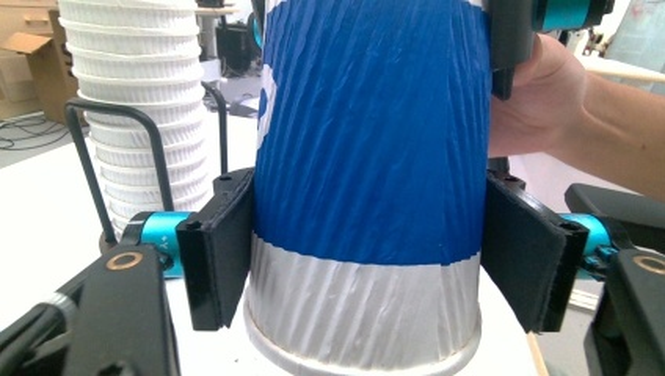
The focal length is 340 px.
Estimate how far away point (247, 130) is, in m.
0.57
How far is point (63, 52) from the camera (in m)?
1.93
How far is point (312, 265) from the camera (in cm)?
7.2
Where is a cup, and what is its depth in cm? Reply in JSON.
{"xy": [369, 157], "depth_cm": 6.7}
